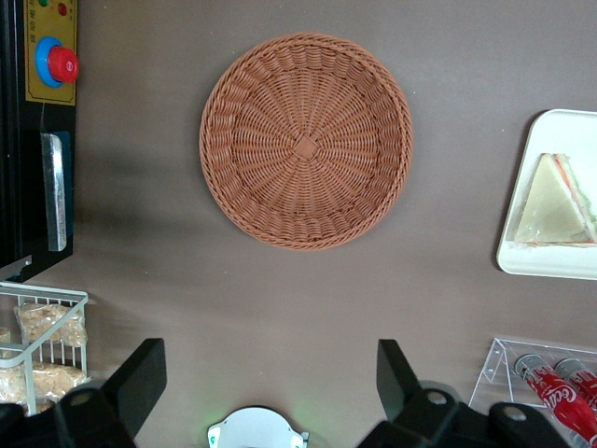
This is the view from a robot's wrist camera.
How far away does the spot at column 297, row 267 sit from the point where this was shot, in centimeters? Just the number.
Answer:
61.2
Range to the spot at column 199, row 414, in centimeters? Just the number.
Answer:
70.7
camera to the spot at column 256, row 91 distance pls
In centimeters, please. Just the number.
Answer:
51.2
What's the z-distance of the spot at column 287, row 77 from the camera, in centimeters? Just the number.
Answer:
50.7
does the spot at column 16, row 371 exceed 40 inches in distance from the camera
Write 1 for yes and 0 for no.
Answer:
0
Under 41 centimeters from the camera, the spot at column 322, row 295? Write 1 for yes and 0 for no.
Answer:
0
